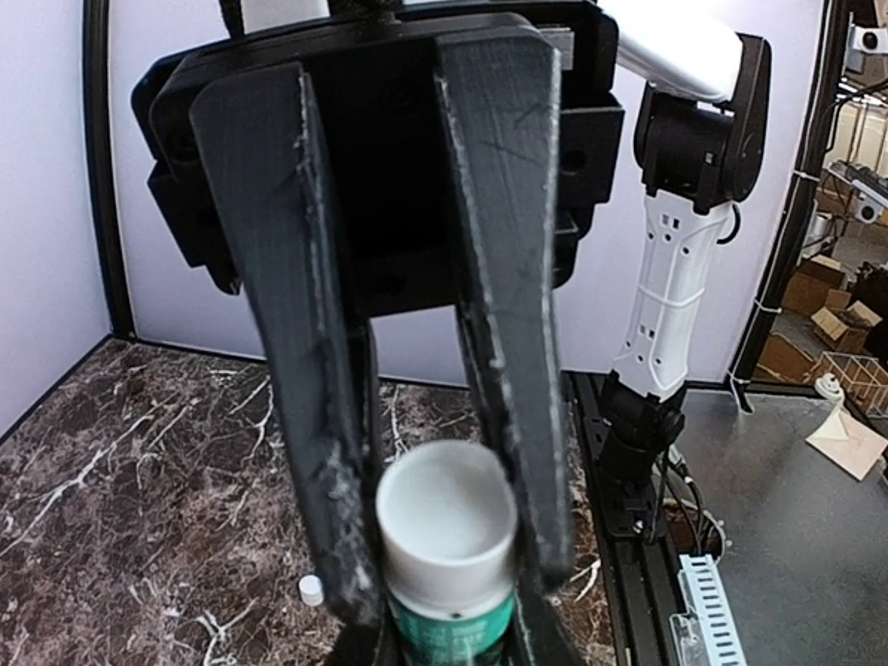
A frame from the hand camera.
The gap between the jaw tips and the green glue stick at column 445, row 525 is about 4.8 cm.
